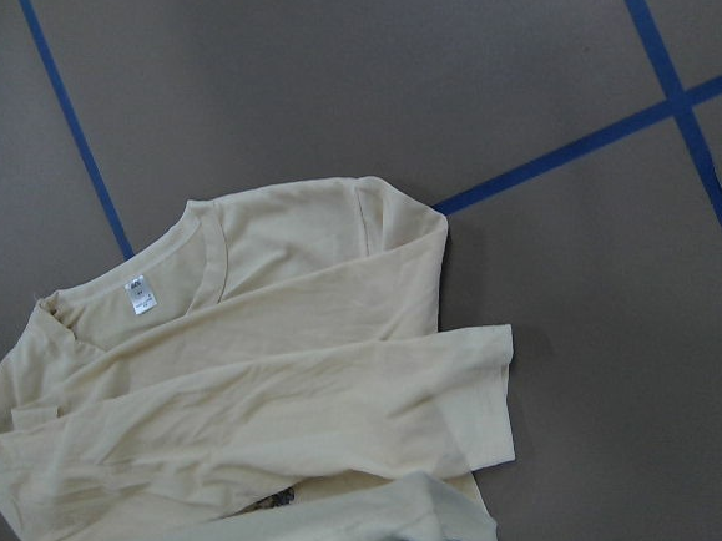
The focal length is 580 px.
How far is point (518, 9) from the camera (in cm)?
35.4
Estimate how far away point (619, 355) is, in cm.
35.4
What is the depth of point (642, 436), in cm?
35.4
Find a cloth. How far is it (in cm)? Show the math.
Position in the image: (289, 360)
Endpoints: (215, 200), (260, 498)
Span in the image = √((260 − 215)² + (498 − 200)²) = 301 px
Real span ≈ 22.6 cm
Depth = focal length × real span ÷ span in the image = 580 × 22.6 ÷ 301 = 43.5 cm
